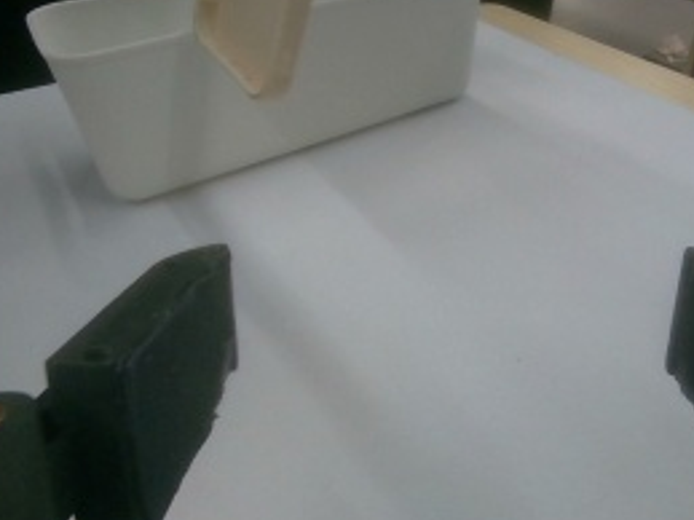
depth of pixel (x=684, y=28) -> 2233 millimeters.
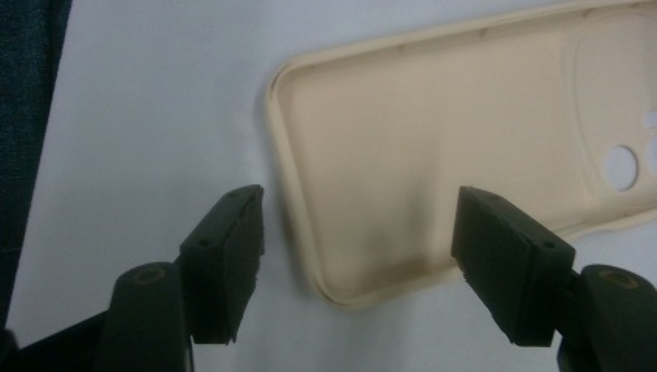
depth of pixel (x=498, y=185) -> 121 millimeters.
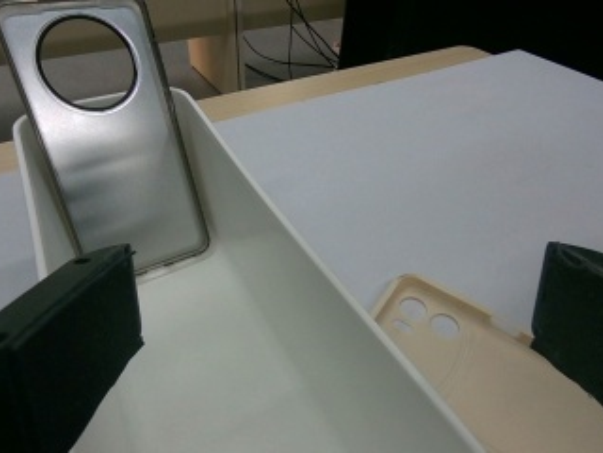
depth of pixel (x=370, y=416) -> 161 millimeters.
